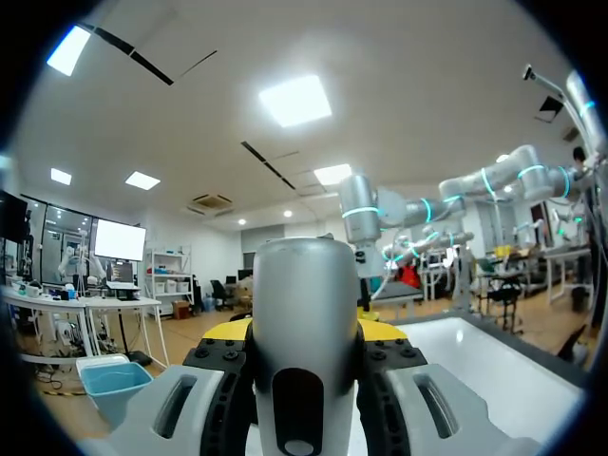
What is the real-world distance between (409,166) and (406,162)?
155 millimetres

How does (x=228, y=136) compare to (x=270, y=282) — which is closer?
(x=270, y=282)

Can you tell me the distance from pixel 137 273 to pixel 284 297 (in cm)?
507.7

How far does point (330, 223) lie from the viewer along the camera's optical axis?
211.69 inches

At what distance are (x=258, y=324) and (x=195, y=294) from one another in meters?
5.32

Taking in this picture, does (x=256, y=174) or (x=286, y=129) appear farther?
(x=256, y=174)

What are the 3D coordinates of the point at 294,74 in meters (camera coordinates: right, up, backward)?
(-0.125, 1.462, -1.397)

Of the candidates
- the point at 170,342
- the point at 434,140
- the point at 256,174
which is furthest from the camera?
the point at 256,174

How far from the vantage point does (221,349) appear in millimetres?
69

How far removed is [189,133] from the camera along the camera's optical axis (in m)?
1.90

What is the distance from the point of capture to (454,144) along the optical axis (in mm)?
2310

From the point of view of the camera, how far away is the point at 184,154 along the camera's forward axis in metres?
2.27

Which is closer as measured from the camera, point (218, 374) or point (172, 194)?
point (218, 374)

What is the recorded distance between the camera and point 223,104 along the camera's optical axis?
63.87 inches

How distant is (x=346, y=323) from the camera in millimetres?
79

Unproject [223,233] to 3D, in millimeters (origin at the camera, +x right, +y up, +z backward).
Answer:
(-2568, 62, -5714)

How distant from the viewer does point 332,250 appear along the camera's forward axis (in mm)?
86

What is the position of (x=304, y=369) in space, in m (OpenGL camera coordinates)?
(-0.002, -0.053, -0.067)

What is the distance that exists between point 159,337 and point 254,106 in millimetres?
3444

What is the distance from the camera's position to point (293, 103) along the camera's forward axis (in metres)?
1.68

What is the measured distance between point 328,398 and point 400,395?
0.04m

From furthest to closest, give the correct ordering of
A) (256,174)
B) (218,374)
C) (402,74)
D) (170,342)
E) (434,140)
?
(256,174) → (434,140) → (170,342) → (402,74) → (218,374)

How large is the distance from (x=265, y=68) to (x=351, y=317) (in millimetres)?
1961
